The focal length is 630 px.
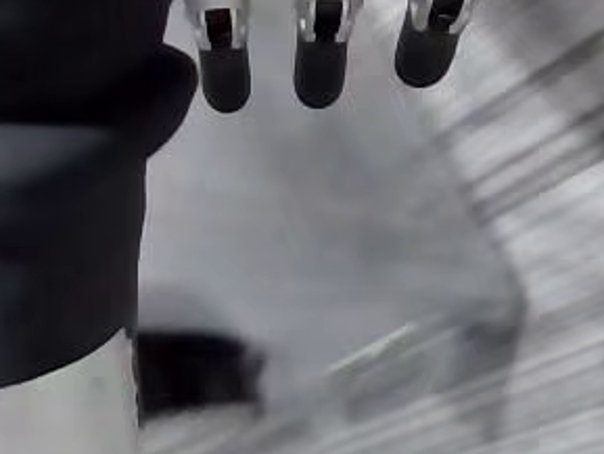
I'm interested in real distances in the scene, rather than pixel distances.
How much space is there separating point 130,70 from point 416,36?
0.382 ft

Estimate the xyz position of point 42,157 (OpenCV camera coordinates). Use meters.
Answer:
(-0.024, -0.006, 0.056)

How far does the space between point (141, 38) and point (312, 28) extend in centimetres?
11.1

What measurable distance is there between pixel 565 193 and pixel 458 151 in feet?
0.398

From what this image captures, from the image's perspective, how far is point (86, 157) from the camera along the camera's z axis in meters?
0.059

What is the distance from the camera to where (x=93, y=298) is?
0.231ft

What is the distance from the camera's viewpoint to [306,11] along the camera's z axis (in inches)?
6.30

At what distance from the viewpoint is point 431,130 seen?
0.734 metres

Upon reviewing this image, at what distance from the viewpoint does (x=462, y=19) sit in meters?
0.156

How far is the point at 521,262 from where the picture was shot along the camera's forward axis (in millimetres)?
659

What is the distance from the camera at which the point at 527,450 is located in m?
0.630

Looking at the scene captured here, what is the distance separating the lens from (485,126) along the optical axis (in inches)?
27.61

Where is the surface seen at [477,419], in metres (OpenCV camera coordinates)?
(0.180, 0.199, 0.659)

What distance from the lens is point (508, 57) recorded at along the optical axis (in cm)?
69.9

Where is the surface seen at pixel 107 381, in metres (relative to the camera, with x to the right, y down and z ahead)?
(-0.025, 0.020, 0.079)
